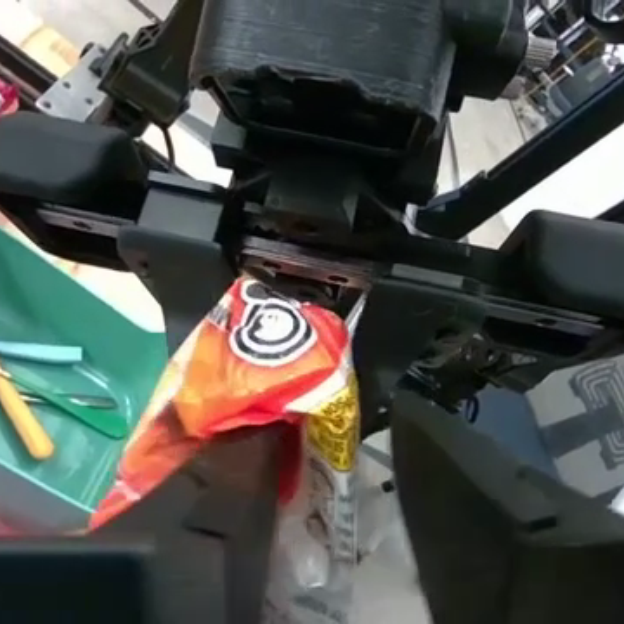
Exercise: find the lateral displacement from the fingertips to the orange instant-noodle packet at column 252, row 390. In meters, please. From here, 0.015 m left.
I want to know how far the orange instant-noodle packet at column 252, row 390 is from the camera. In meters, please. Estimated at 0.089 m.
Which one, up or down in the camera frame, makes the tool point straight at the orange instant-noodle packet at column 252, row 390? Move up in the image.
